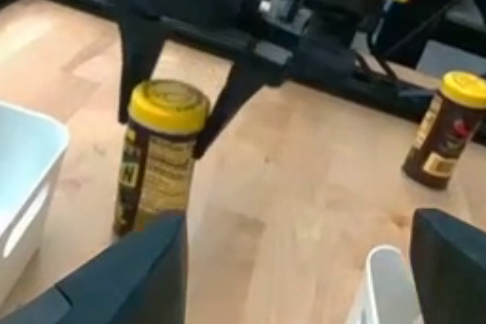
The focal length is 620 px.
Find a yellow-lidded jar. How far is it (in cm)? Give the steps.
Position in the image: (169, 105)
Edge pixels: (124, 154), (191, 164)
Size in the image = √((191 - 124)² + (164 - 154)²) = 68 px
Physical size ≈ 4.2 cm
Distance = focal length · physical size / size in the image = 620 · 4.2 / 68 = 38.3 cm
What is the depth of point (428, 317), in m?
0.10
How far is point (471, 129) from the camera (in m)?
0.57
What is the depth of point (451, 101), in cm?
55.7
